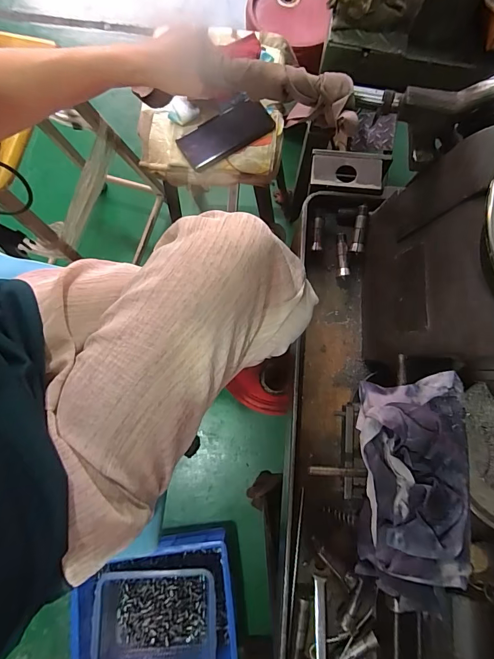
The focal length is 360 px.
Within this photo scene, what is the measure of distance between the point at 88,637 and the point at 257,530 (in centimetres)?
49.9

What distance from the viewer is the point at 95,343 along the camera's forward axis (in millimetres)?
365

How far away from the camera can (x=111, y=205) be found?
1.294 meters

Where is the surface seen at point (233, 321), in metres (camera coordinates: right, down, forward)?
(-0.012, -0.010, 0.344)

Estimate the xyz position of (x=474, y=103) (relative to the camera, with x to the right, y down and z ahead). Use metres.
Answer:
(0.223, -0.222, 0.322)

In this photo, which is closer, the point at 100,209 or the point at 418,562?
the point at 418,562

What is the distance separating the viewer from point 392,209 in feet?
1.509

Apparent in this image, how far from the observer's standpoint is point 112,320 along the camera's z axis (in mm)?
357

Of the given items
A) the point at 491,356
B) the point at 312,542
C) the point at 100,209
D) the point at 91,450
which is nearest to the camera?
the point at 491,356

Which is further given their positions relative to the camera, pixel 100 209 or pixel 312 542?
pixel 100 209

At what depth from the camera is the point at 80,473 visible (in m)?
0.340

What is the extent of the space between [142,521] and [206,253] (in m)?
0.261

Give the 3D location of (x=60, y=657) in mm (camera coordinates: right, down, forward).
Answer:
(-508, 892, 1132)

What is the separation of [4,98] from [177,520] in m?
1.147

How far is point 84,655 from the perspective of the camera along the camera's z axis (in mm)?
1048

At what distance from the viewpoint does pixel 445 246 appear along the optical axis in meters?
0.350

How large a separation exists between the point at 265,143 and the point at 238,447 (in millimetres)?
907

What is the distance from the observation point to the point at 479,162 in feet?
1.012

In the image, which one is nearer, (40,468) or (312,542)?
(40,468)

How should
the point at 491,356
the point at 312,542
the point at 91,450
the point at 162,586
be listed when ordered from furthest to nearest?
the point at 162,586 > the point at 312,542 > the point at 91,450 > the point at 491,356

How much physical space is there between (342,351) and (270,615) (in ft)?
2.971

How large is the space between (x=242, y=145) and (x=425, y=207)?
339 millimetres

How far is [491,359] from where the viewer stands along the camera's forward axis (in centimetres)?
30.2
